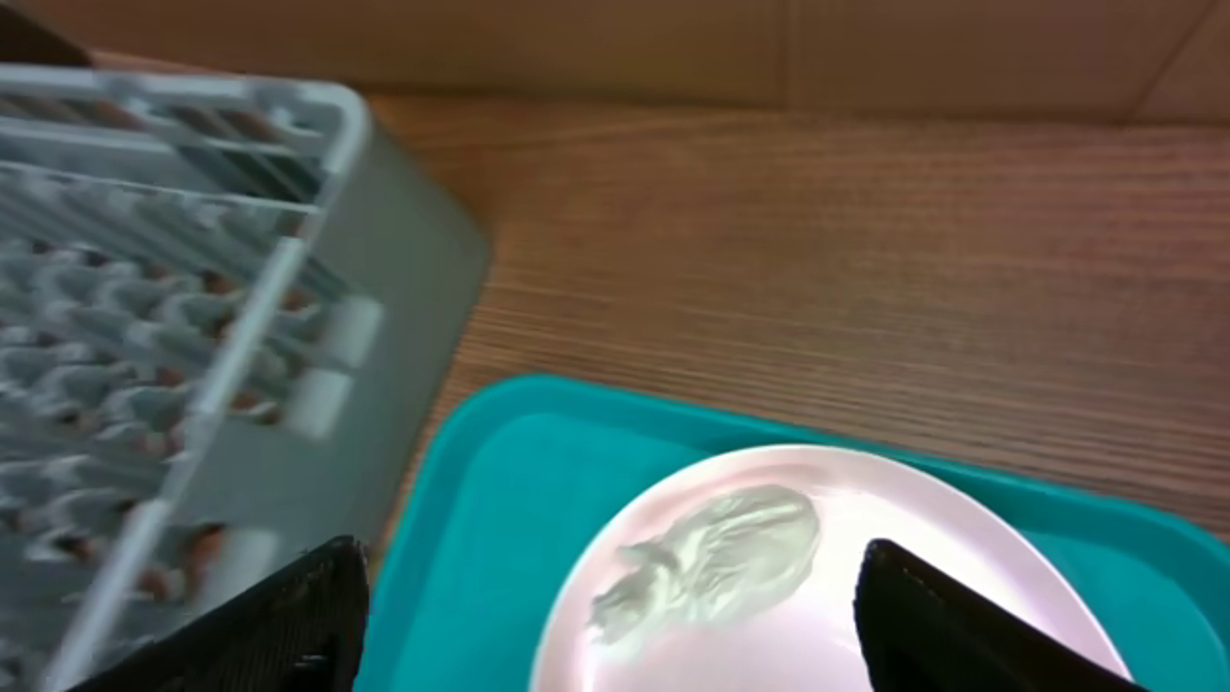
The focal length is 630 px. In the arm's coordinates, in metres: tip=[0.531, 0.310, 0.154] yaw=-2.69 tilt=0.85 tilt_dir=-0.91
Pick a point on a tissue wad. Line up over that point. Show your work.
Tissue wad: at (712, 560)
Going straight down, the gripper lands at: (699, 593)
Gap right in the picture ≈ 0.005 m
Gap up in the picture ≈ 0.010 m
Picture right, in the arm's axes = (cos(yaw), sin(yaw)) = (cos(-2.69), sin(-2.69)) = (-0.900, -0.436)
Picture up, in the arm's axes = (-sin(yaw), cos(yaw)) = (0.436, -0.900)
Move = gap right * picture right + gap up * picture up = 0.005 * (-0.900, -0.436) + 0.010 * (0.436, -0.900) = (0.000, -0.011) m
New position = tip + move = (0.531, 0.310) + (0.000, -0.011) = (0.531, 0.299) m
Distance to move = sqrt(0.000^2 + (-0.011)^2) = 0.011 m
Already lined up (within 0.02 m)? 0.011 < 0.02, so yes
